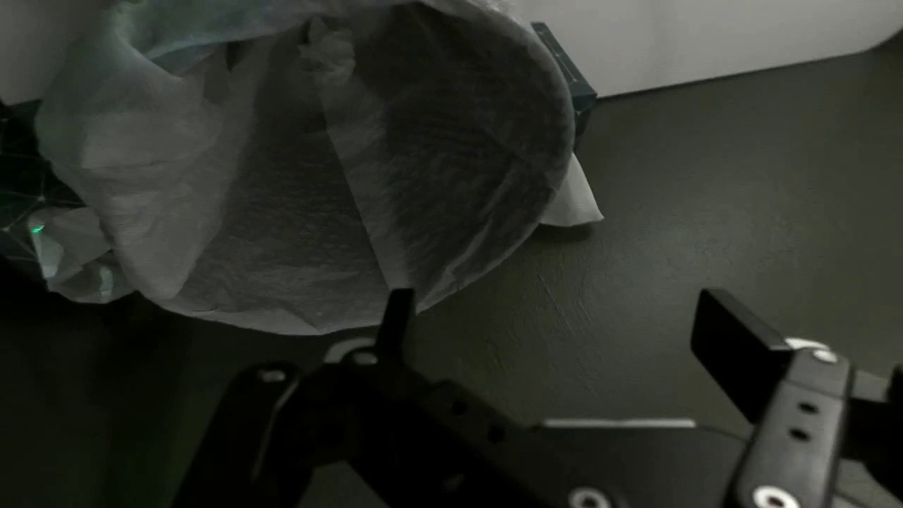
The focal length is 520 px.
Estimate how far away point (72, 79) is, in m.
0.213
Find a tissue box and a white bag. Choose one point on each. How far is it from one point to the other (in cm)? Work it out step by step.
Tissue box: at (584, 96), depth ≈ 50.9 cm
White bag: at (308, 149), depth ≈ 48.6 cm
Gap across the image ≈ 27.0 cm
Depth gap = 50.9 − 48.6 = 2.3 cm
Distance = √(gap across the image² + depth gap²) = √(27.0² + 2.3²) = 27.1 cm
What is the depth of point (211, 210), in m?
0.343
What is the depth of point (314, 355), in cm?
45.8
